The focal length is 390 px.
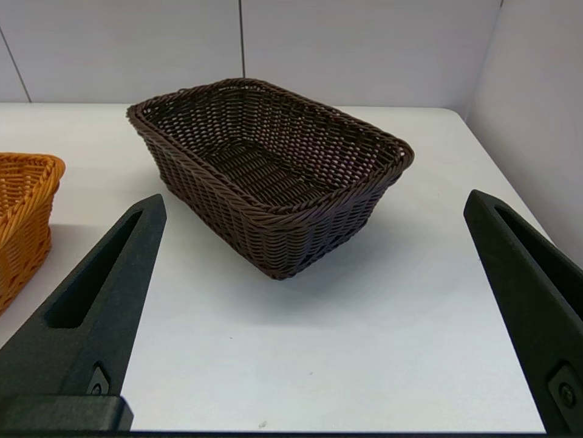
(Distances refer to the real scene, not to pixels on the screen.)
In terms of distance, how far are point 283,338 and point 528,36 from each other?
530 mm

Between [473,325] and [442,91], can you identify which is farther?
[442,91]

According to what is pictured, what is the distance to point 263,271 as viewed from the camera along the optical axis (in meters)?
0.373

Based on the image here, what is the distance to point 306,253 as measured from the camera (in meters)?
0.359

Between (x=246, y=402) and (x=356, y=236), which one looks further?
(x=356, y=236)

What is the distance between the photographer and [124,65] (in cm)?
67.5

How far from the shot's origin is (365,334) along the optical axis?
0.326 m

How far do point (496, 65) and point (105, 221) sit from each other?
24.33 inches

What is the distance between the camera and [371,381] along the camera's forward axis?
29.4cm

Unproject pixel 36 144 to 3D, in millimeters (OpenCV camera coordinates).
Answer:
(-395, -115, 592)

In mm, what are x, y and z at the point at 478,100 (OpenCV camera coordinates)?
(321, -203, 685)

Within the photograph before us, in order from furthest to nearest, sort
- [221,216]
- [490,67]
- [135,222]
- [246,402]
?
[490,67] → [221,216] → [246,402] → [135,222]

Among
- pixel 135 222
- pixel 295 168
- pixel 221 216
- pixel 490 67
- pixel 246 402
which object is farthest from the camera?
pixel 490 67

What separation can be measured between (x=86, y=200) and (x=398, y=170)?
36.9 cm

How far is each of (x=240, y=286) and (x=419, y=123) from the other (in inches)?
17.45

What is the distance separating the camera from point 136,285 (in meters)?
0.099

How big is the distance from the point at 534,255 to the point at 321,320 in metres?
0.254

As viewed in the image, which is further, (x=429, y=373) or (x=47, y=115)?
(x=47, y=115)

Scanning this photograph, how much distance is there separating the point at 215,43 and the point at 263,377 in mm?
553

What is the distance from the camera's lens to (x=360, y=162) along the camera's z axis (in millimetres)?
442

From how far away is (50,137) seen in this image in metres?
0.610

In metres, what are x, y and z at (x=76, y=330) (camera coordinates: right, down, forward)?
(-0.042, 0.022, 0.074)

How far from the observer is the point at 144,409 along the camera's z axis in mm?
276
